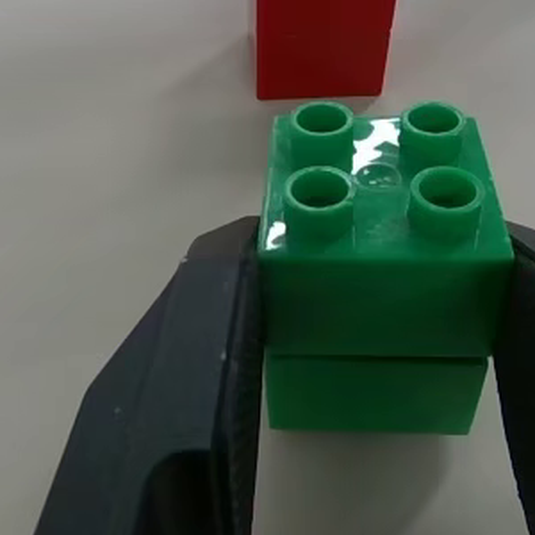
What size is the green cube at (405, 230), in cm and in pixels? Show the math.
Actual size ≈ 3.1 cm
Edge pixels: (259, 230), (505, 230)
Size in the image = 505 − 259 = 246 px
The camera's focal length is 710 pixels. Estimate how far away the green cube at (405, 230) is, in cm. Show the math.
Distance from the camera = focal length × actual size / size in the image = 710 × 3.1 / 246 = 8.9 cm
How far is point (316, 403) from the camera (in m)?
0.104
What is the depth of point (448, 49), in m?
0.189
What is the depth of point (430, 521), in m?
0.094
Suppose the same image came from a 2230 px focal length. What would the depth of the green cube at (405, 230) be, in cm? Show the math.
Distance from the camera = focal length × actual size / size in the image = 2230 × 3.1 / 246 = 28.1 cm
